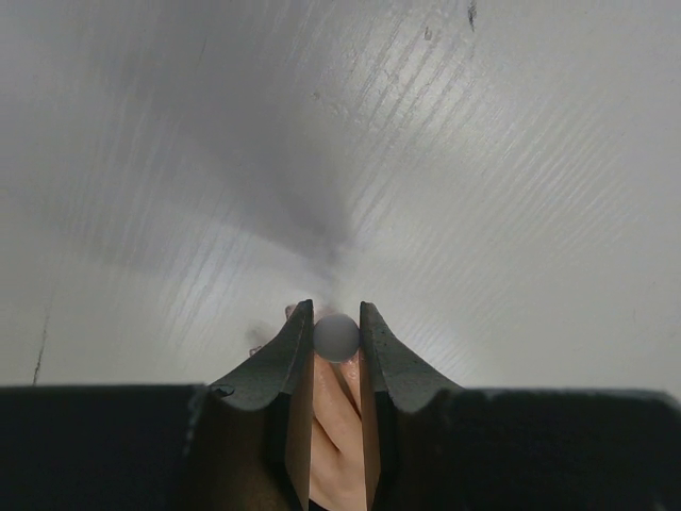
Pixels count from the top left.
### is the camera less than 300 mm away from the spot at pixel (441, 195)
Yes

### If I drew a straight line from the spot at pixel (348, 412) to the spot at pixel (441, 195), how long would it be (mm)?
Around 107 mm

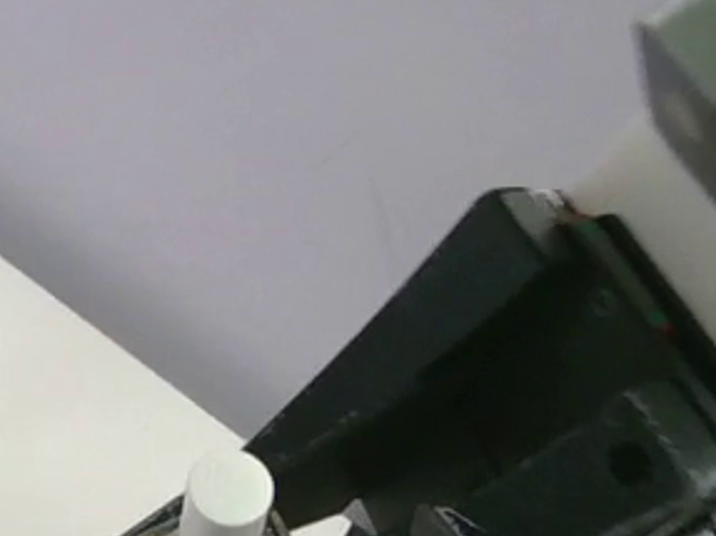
### is the camera less than 300 mm away from the spot at pixel (400, 365)
Yes

### If I drew a straight line from the spot at pixel (350, 13) to the spot at pixel (325, 135), how long would it be (mm)?
Around 95 mm

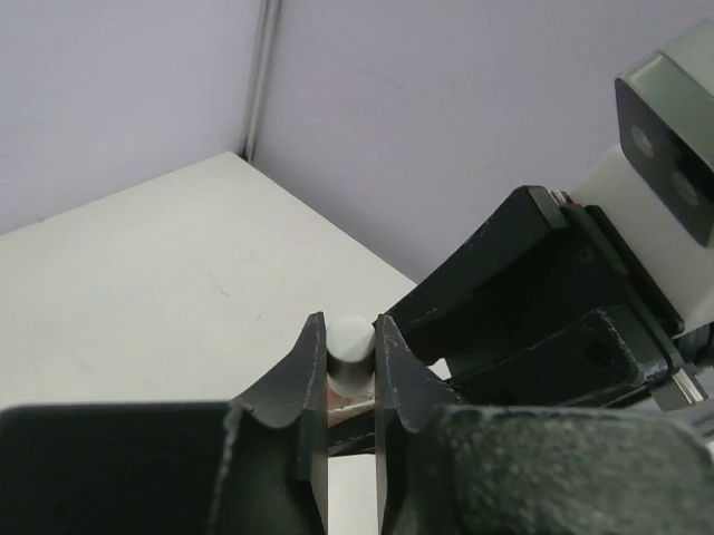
### is the camera less than 1100 mm away from the spot at pixel (119, 154)
Yes

### If I drew a straight line from the spot at pixel (358, 20) to the spot at pixel (220, 66), how long would it be (mm)?
Around 261 mm

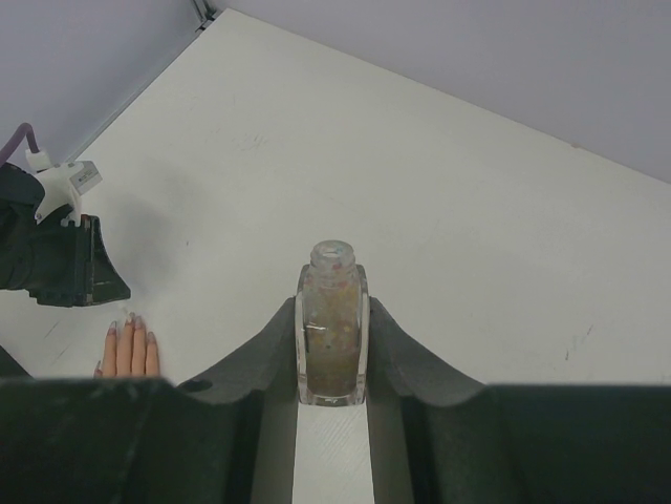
### is the camera less than 400 mm away from the spot at pixel (144, 128)
No

### If I drew a straight line from the spot at pixel (144, 128) to the spot at pixel (628, 185), how long would it be (mm)?
Around 765 mm

